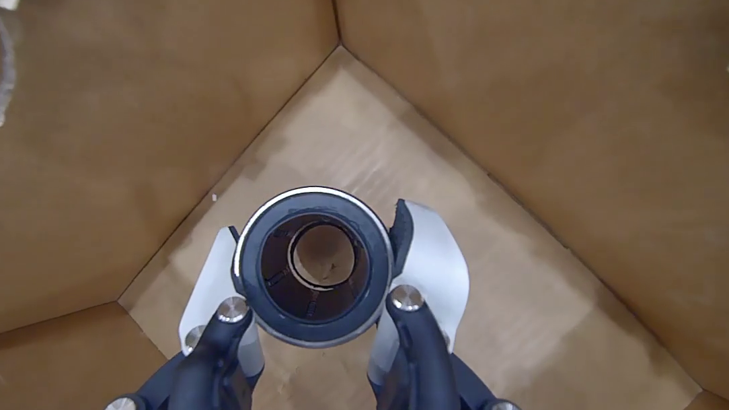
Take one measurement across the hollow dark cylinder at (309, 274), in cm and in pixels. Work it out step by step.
Physical size ≈ 4.9 cm
Opposite edges: (288, 343), (336, 190)
Apparent size = √((336 − 288)² + (343 − 190)²) = 160 px
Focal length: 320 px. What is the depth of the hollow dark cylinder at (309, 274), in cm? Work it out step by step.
Distance = focal length × physical size / apparent size = 320 × 4.9 / 160 = 9.8 cm
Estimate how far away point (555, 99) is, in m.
0.093
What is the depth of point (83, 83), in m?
0.088
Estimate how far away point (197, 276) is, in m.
0.201
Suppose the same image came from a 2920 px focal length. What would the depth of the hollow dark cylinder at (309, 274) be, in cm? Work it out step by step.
Distance = focal length × physical size / apparent size = 2920 × 4.9 / 160 = 89.4 cm
